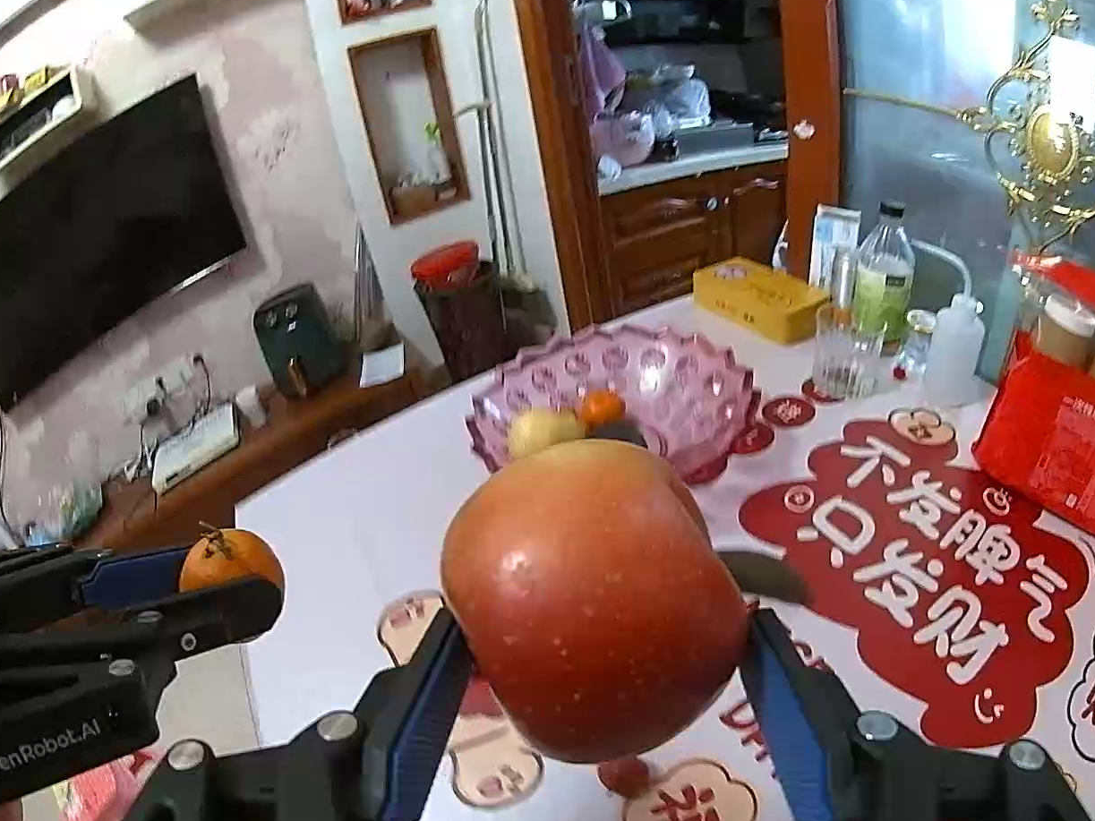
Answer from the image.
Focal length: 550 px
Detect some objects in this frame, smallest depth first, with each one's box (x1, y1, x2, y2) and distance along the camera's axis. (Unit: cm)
- small orange fruit: [178, 527, 285, 593]; 13.9 cm
- white squeeze bottle: [923, 294, 985, 407]; 50.9 cm
- small orange fruit: [577, 389, 625, 428]; 55.4 cm
- clear plastic bottle: [852, 201, 915, 342]; 56.4 cm
- pink glass fruit bowl: [466, 325, 753, 477]; 56.5 cm
- clear drinking glass: [813, 304, 885, 399]; 57.5 cm
- yellow box: [693, 257, 827, 345]; 65.3 cm
- black air fryer: [253, 283, 348, 398]; 138.3 cm

